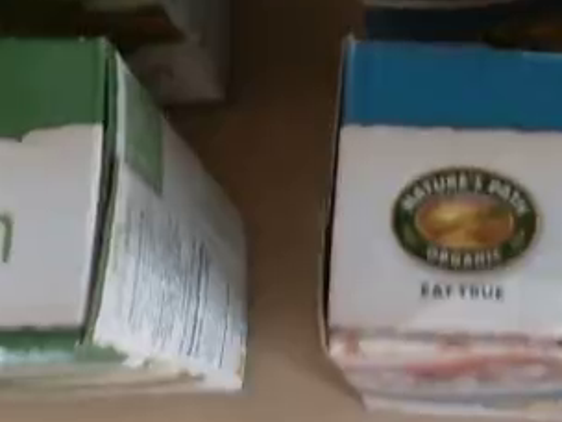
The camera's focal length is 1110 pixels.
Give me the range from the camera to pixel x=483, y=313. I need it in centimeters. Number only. 21.7
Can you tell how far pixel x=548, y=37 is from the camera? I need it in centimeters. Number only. 35.4
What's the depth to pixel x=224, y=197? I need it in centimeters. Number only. 38.3
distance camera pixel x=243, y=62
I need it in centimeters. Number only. 44.6
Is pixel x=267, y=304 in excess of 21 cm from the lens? Yes.
